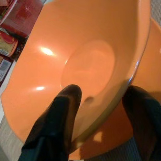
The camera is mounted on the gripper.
Input: Work out whether the spot at pixel (76, 44) or the orange plate located at (157, 63) is the more distant one.
A: the orange plate located at (157, 63)
B: the spot at pixel (76, 44)
Output: B
Input: At what distance from the camera does the spot at pixel (135, 87) appear?
A: 0.06 m
B: 0.03 m
C: 0.10 m
Output: C
Input: How far is the spot at pixel (135, 87) from the orange plate located at (157, 63)?
A: 0.07 m
B: 0.15 m
C: 0.04 m
Output: C
Input: is the spot at pixel (127, 113) nearer to camera compared to the spot at pixel (8, 63)
A: No
B: Yes
Output: B
